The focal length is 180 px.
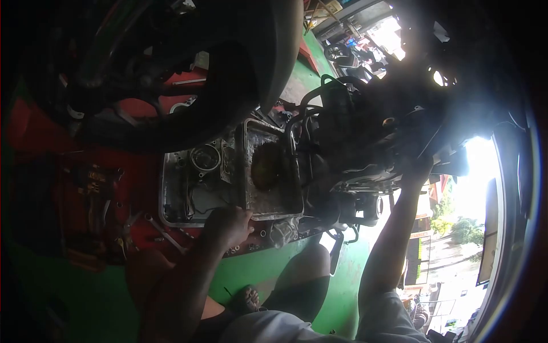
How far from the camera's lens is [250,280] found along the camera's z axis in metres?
0.714

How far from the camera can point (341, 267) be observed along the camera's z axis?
121.5 cm

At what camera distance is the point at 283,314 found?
31.6 centimetres

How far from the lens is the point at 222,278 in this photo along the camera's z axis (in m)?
0.607

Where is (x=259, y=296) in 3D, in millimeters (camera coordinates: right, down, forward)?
(-29, 601, 703)

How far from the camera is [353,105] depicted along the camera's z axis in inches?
15.40

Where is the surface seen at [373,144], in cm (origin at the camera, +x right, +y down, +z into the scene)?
(24.7, -6.7, 34.3)

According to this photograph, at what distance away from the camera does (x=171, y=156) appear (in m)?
0.483

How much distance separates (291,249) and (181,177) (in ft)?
2.391

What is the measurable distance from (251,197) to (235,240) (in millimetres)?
329

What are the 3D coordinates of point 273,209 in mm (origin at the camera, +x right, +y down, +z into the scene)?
(32, 141, 689)

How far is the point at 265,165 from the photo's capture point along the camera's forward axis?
73.3cm

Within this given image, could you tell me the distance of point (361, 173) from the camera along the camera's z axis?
379 mm

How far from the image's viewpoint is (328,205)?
2.765 feet
